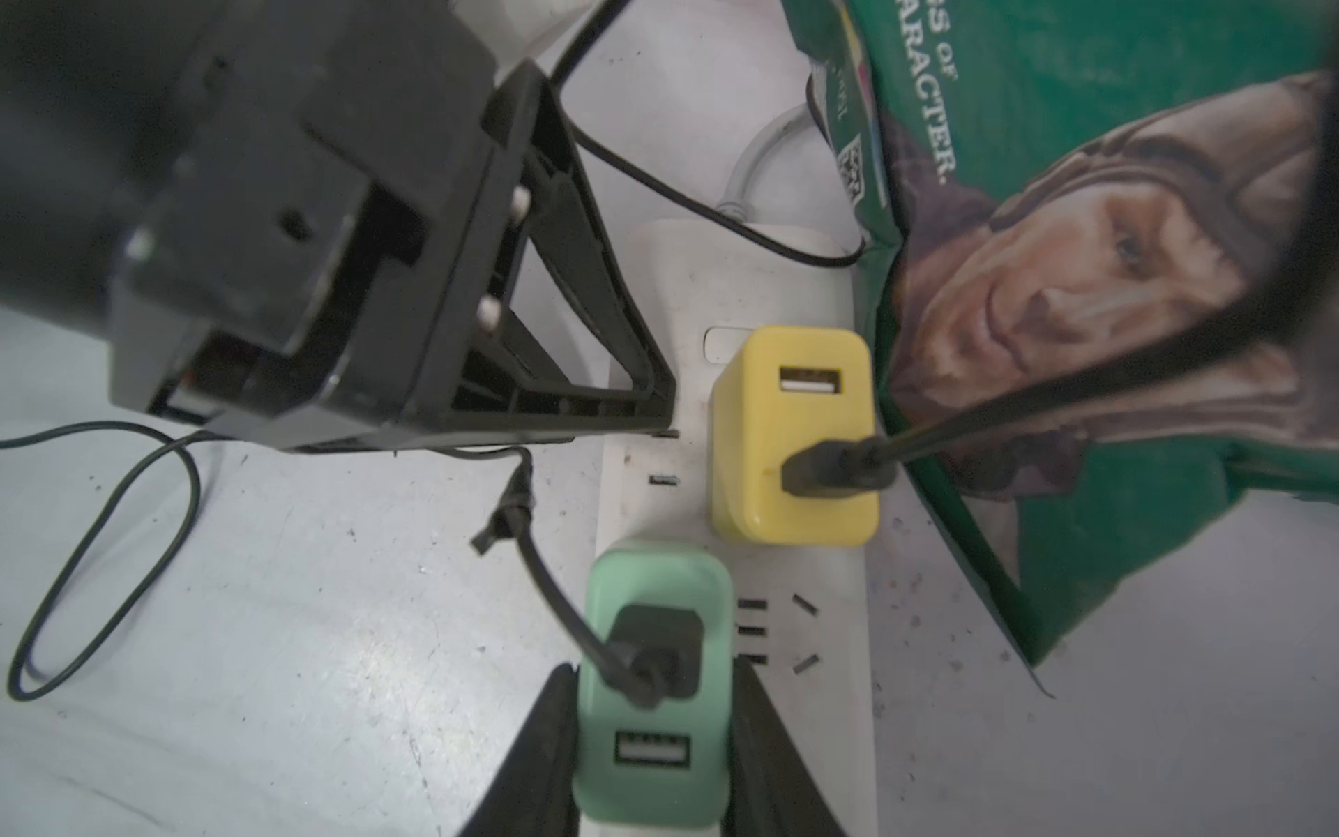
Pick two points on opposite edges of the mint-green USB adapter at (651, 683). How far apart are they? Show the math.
Physical span ≈ 2.5 cm
Opposite edges: (579, 680), (732, 687)
Span in pixels = √((732 - 579)² + (687 - 680)²) = 153 px
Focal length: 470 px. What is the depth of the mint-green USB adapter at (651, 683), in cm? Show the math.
Depth = focal length × physical span / span in pixels = 470 × 2.5 / 153 = 7.7 cm
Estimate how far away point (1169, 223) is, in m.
0.09
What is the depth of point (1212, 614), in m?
0.16
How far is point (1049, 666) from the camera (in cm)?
15.3
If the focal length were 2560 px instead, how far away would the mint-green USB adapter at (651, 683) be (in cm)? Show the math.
Depth = focal length × physical span / span in pixels = 2560 × 2.5 / 153 = 41.8 cm
